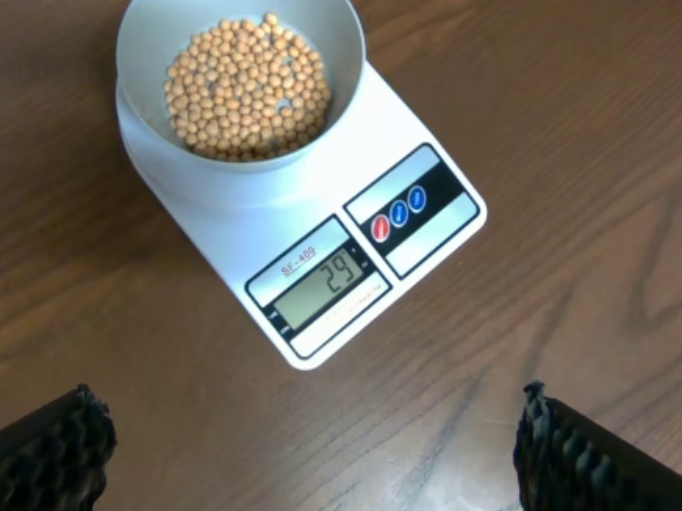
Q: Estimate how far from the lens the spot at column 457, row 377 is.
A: 30.8 centimetres
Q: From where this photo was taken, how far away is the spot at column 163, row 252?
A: 30.2 centimetres
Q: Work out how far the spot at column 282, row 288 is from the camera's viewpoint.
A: 28.7 centimetres
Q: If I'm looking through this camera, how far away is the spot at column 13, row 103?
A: 30.8 centimetres
